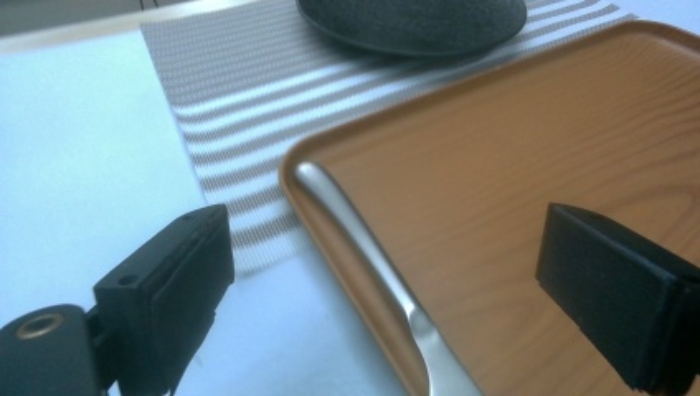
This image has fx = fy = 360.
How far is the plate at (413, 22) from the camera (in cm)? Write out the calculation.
True size ≈ 16.8 cm
Edges: (319, 28), (520, 28)
Size in pixels = 520 − 319 = 201 px
Depth = focal length × true size ÷ size in pixels = 360 × 16.8 ÷ 201 = 30.1 cm
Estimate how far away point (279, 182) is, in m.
0.195
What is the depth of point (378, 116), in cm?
23.6
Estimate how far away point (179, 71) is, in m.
0.286
